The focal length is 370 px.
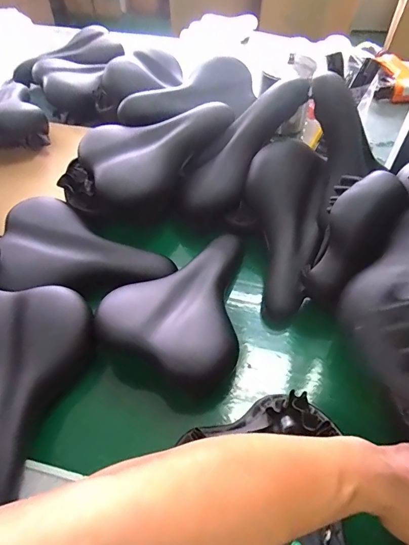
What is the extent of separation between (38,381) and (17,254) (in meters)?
0.166

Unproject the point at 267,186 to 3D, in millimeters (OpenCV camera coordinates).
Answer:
(88, -122, 520)

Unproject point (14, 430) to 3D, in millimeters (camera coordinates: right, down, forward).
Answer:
(-191, 159, 371)

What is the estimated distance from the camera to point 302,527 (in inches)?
8.77

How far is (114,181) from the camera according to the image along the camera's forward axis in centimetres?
54.8

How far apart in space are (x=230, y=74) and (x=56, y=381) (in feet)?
1.888

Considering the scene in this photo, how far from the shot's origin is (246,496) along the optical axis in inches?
7.79

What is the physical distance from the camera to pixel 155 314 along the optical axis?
0.428 metres

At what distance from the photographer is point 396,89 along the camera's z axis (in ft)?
2.634

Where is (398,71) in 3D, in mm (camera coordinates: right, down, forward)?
(461, -480, 880)

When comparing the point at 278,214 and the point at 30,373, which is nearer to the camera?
the point at 30,373

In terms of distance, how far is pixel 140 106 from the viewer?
63.3 centimetres

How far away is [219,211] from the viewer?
55.9 centimetres

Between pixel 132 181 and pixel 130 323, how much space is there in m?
0.246

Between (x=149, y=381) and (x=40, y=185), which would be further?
(x=40, y=185)

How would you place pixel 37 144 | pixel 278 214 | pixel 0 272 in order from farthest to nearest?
1. pixel 37 144
2. pixel 278 214
3. pixel 0 272

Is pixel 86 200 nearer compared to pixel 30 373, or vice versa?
pixel 30 373

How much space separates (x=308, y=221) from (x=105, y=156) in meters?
0.315

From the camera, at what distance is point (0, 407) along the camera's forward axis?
1.224 ft

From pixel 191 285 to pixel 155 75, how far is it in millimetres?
499

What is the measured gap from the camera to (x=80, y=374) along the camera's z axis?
445 millimetres

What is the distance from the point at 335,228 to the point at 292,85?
23.2cm

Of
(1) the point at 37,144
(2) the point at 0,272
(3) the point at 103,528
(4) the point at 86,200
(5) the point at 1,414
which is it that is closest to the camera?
(3) the point at 103,528
